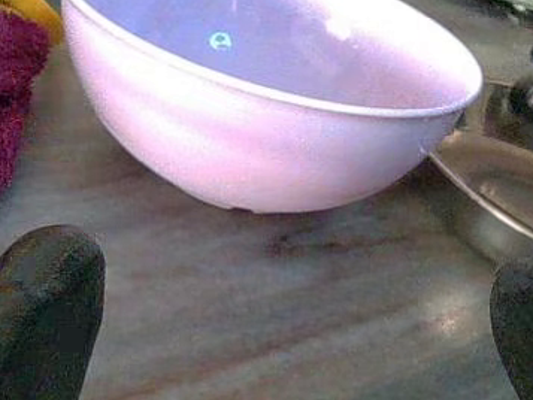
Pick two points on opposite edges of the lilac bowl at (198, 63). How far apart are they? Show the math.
Physical size ≈ 10.9 cm
Opposite edges: (65, 21), (441, 140)
Size in the image = √((441 - 65)² + (140 - 21)²) = 394 px
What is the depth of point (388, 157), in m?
0.16
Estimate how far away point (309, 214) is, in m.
0.22
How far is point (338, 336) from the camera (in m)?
0.17
